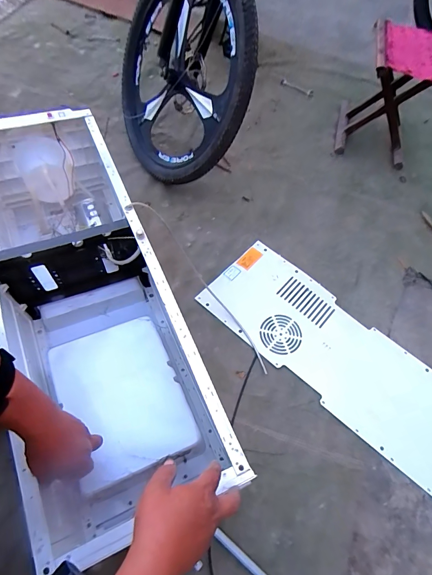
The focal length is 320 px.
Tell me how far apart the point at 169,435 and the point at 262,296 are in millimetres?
490

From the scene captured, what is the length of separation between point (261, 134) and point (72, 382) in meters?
1.08

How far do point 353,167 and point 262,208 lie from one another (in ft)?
1.30

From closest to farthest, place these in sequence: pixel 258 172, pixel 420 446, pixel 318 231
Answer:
pixel 420 446 → pixel 318 231 → pixel 258 172

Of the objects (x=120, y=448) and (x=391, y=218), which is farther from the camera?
(x=391, y=218)

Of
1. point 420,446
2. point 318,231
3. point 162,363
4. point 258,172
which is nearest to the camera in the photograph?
point 162,363

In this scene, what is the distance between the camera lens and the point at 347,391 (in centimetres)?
78.7

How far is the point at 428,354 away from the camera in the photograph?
86.8cm

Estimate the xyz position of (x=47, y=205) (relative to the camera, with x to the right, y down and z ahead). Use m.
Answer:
(-0.468, -0.219, 0.927)

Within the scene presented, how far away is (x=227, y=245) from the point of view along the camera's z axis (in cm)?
102.6

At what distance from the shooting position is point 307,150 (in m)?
1.27

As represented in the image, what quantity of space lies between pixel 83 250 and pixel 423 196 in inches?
45.34

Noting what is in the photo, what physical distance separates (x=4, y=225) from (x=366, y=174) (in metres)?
1.18

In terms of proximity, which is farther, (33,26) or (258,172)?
(33,26)

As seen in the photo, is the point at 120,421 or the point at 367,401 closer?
the point at 120,421

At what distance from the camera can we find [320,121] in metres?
1.32

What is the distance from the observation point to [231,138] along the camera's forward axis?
2.929ft

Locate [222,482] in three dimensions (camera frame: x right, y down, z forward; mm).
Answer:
(9, 278, 417)

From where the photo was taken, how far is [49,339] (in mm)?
776

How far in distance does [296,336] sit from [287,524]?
446 millimetres

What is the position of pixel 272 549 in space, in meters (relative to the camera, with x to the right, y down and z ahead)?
(0.119, 0.547, 0.595)

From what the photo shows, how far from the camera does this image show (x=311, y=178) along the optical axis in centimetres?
118.3

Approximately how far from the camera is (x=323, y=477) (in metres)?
0.67
